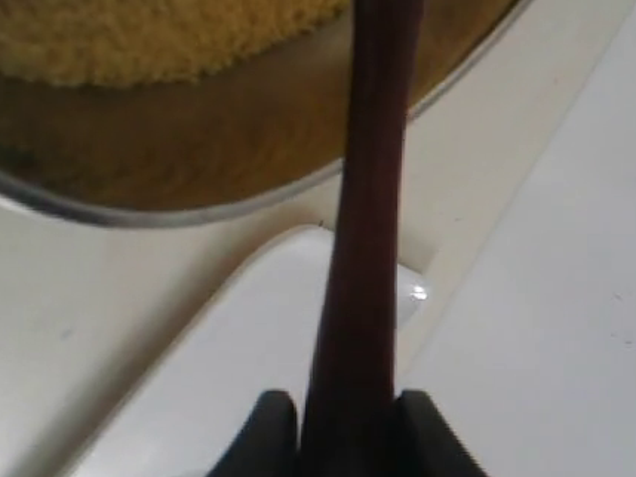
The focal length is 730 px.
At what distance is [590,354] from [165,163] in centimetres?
46.7

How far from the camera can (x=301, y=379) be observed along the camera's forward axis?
1.477 ft

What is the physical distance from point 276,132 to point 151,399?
0.685 feet

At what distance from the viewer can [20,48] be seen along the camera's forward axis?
0.321ft

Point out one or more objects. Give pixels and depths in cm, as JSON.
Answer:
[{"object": "tray", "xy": [209, 385], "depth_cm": 34.8}, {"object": "round steel bowl", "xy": [172, 202], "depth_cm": 10.8}, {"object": "wooden spoon", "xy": [374, 147], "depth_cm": 10.7}]

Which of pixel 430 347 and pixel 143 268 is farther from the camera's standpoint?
pixel 430 347

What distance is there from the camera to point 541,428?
0.576 metres

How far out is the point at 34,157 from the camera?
9.0cm

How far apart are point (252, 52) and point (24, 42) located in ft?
0.153

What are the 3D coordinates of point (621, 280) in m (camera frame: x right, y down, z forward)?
(0.200, 0.028, 0.476)

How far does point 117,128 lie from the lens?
11.1cm

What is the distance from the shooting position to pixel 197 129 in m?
0.123

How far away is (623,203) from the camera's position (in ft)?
1.494

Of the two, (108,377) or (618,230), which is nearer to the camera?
(108,377)

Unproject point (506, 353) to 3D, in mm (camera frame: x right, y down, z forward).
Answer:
(150, 91, 575)

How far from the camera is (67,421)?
274 mm

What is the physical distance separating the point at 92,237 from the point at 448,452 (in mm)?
143

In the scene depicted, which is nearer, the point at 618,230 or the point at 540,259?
the point at 618,230
